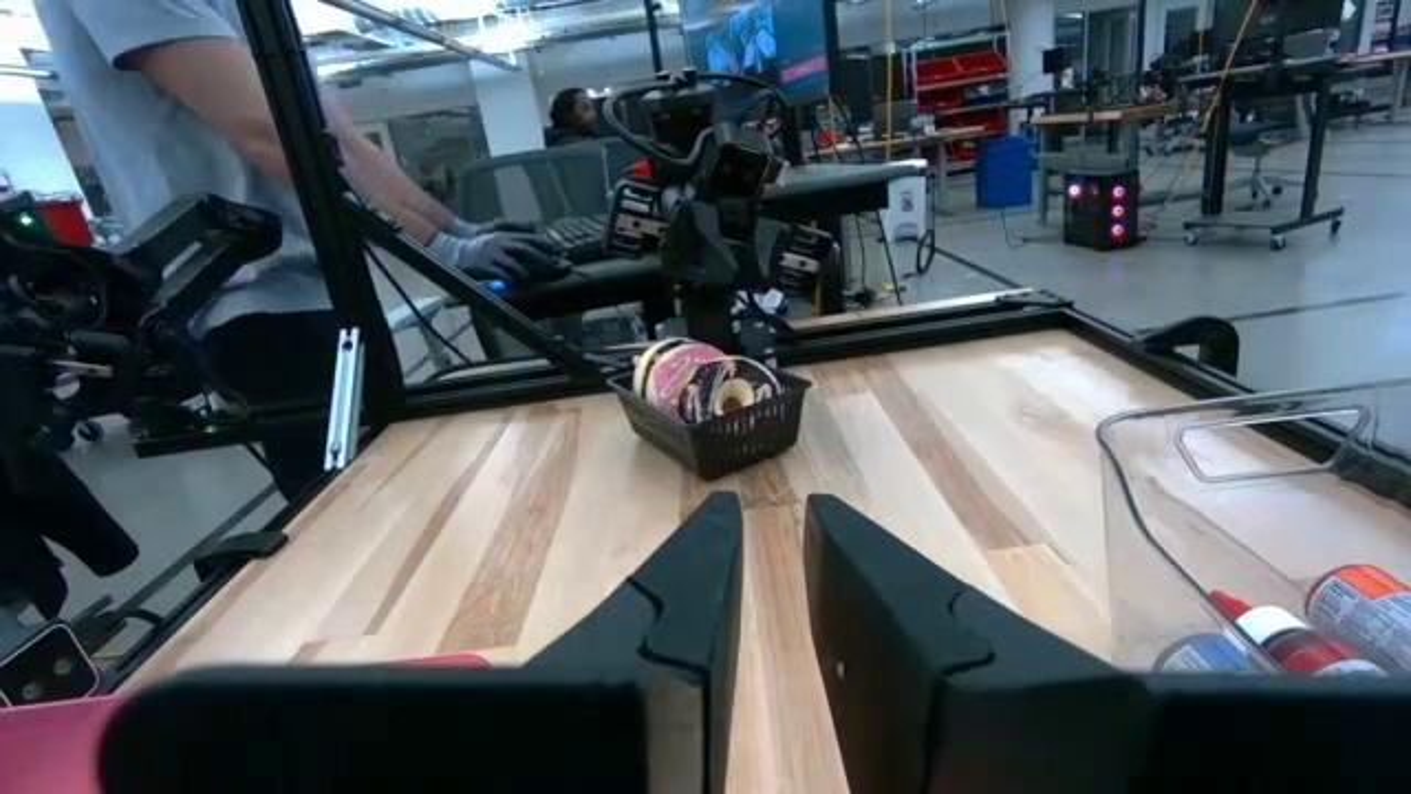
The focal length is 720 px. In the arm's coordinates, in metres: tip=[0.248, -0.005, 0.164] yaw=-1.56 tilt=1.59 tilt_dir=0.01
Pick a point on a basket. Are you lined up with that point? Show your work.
Basket: pixel (711, 409)
Spot straight below the gripper: below the image
Offset right in the image ≈ -0.026 m
Offset up in the image ≈ 0.426 m
Image right, in the arm's axes = (cos(yaw), sin(yaw)) = (cos(-1.56), sin(-1.56)) = (0.011, -1.000)
Image up, in the arm's axes = (-sin(yaw), cos(yaw)) = (1.000, 0.011)
Move = offset right × image right + offset up × image up = -0.026 × (0.011, -1.000) + 0.426 × (1.000, 0.011) = (0.426, 0.031) m
Goal = tip + move = (0.248, -0.005) + (0.426, 0.031) = (0.674, 0.026) m
Length of the move = √(0.426² + 0.031²) = 0.427 m
Lined up (within 0.02 m)? 0.427 ≥ 0.02, so no
